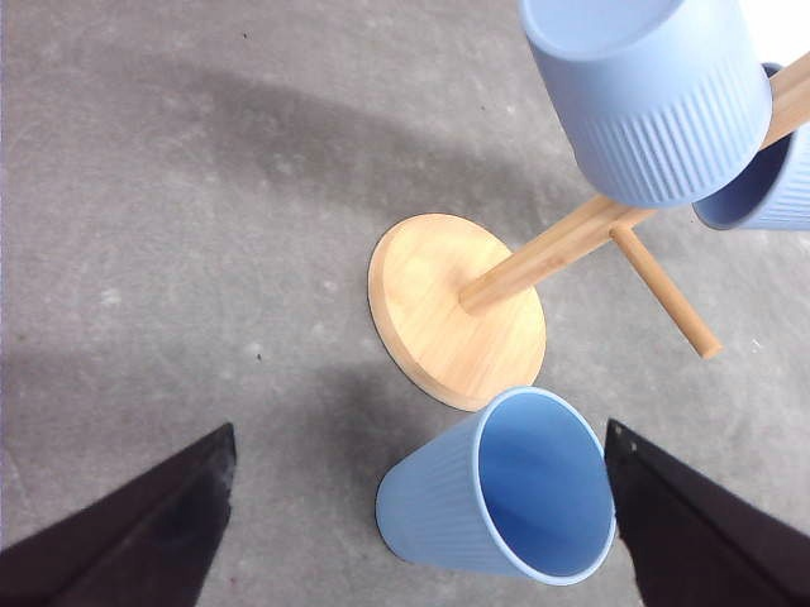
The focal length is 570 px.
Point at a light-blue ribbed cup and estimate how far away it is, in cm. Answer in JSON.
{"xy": [504, 496], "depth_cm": 32.4}
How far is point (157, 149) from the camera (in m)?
0.343
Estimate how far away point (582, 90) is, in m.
0.193
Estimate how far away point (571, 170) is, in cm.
59.0
